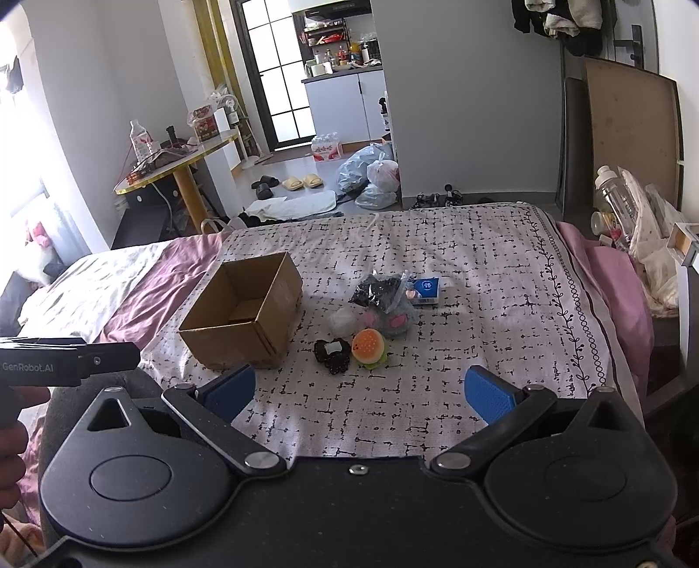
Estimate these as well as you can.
Which is the far one, the spot at pixel column 219, row 236 or the spot at pixel column 253, row 323?
1. the spot at pixel column 253, row 323
2. the spot at pixel column 219, row 236
=> 2
What's the distance to the spot at pixel column 455, row 109 from the camera position?
1. 4.5 feet
2. 2.5 feet
=> 1
Nearer to camera: the spot at pixel column 313, row 189, or the spot at pixel column 348, row 450?
1. the spot at pixel column 348, row 450
2. the spot at pixel column 313, row 189
=> 1
Depth estimate for the spot at pixel column 230, row 122, please.
1. 17.4 feet
2. 33.0 feet
3. 4.8 feet
4. 9.1 feet
=> 4
